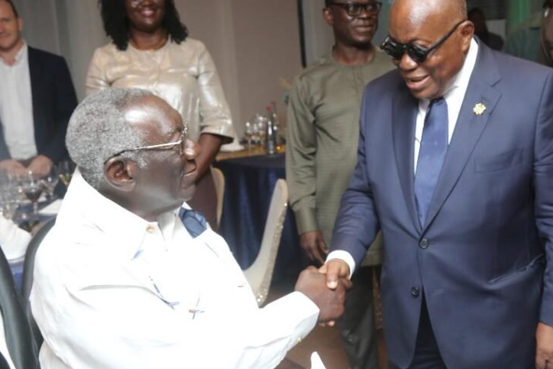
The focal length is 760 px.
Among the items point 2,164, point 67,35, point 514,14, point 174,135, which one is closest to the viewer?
point 174,135

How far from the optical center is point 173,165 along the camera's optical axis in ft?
5.98

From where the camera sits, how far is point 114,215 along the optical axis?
68.7 inches

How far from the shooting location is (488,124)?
6.71 feet

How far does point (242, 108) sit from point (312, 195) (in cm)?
423

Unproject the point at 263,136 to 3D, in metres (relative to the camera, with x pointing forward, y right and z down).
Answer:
(5.83, -0.10, -0.37)

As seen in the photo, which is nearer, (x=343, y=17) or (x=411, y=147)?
(x=411, y=147)

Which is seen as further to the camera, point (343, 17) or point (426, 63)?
point (343, 17)

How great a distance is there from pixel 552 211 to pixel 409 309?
1.64 ft

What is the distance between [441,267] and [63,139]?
302 centimetres

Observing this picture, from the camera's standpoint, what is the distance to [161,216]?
1.96 m

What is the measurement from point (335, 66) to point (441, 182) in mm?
1443

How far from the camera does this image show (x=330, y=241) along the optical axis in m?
3.47

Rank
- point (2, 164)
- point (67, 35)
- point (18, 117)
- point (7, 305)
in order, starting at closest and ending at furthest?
1. point (7, 305)
2. point (2, 164)
3. point (18, 117)
4. point (67, 35)

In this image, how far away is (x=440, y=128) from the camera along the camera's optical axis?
2.14 metres

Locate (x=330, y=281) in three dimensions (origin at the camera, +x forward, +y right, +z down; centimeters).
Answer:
(206, 15, 26)

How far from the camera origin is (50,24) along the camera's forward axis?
21.3 ft

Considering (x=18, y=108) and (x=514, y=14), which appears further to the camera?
(x=514, y=14)

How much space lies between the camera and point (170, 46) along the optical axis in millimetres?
3776

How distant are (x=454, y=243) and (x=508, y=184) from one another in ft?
0.72

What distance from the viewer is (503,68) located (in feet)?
6.89

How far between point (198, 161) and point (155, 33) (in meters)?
0.72

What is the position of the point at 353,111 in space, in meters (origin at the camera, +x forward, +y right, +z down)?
(3.27, 0.33, -0.32)
